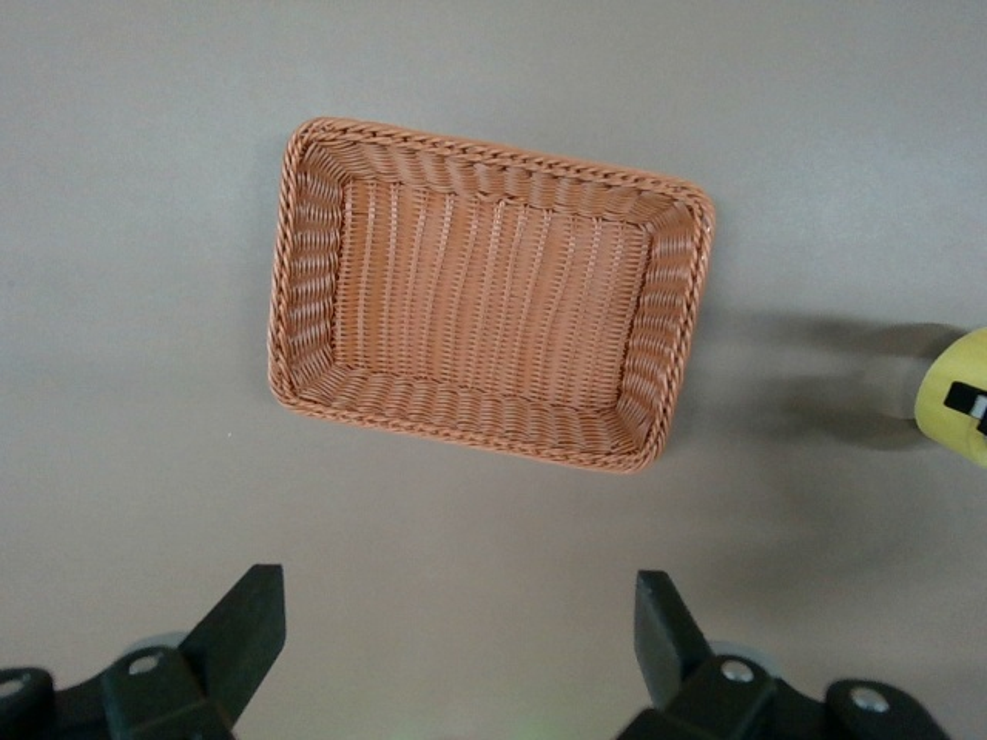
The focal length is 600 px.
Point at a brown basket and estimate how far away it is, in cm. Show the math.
Pixel: (307, 276)
Edges: (275, 257), (692, 334)
Apparent span = √((692 - 275)² + (334 - 257)²) = 424 px
Real span ≈ 34.5 cm
Depth = focal length × real span / apparent span = 600 × 34.5 / 424 = 48.8 cm
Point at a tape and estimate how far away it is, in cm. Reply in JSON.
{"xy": [956, 398], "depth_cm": 47.5}
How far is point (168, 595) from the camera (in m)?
0.63
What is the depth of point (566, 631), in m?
0.62
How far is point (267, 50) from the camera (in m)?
0.51
